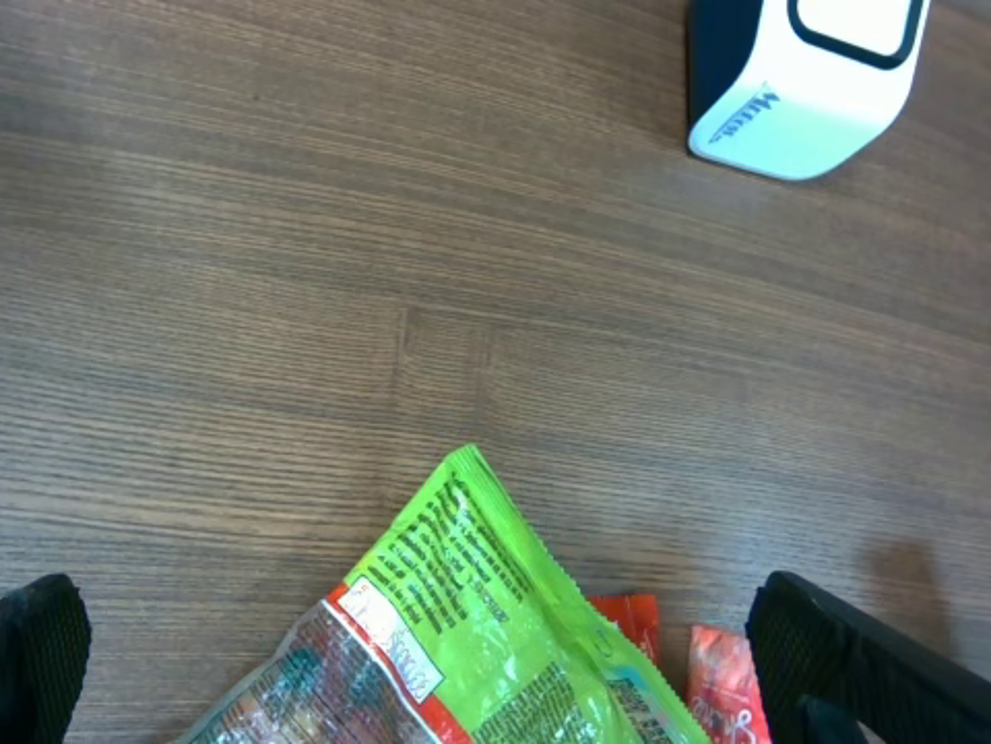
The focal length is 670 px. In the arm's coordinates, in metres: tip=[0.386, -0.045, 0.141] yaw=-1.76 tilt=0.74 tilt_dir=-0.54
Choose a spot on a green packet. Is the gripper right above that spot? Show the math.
Green packet: at (455, 649)
Spot straight below the gripper: (290, 564)
Gap right in the image ≈ 0.054 m
Gap up in the image ≈ -0.027 m
Image right, in the arm's axes = (cos(yaw), sin(yaw)) = (cos(-1.76), sin(-1.76)) = (-0.188, -0.982)
Image up, in the arm's axes = (-sin(yaw), cos(yaw)) = (0.982, -0.188)
Move = gap right * image right + gap up * image up = 0.054 * (-0.188, -0.982) + (-0.027) * (0.982, -0.188) = (-0.037, -0.048) m
Goal = tip + move = (0.386, -0.045) + (-0.037, -0.048) = (0.349, -0.093) m
Distance to move = sqrt((-0.037)^2 + (-0.048)^2) = 0.061 m
Lined up (within 0.02 m)? 0.061 >= 0.02, so no
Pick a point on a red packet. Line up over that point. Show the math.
Red packet: at (721, 685)
Spot straight below the gripper: (290, 564)
Gap right in the image ≈ 0.166 m
Gap up in the image ≈ -0.046 m
Image right, in the arm's axes = (cos(yaw), sin(yaw)) = (cos(-1.76), sin(-1.76)) = (-0.188, -0.982)
Image up, in the arm's axes = (-sin(yaw), cos(yaw)) = (0.982, -0.188)
Move = gap right * image right + gap up * image up = 0.166 * (-0.188, -0.982) + (-0.046) * (0.982, -0.188) = (-0.076, -0.154) m
Goal = tip + move = (0.386, -0.045) + (-0.076, -0.154) = (0.310, -0.199) m
Distance to move = sqrt((-0.076)^2 + (-0.154)^2) = 0.172 m
Lined up to begin with (within 0.02 m)? 0.172 >= 0.02, so no
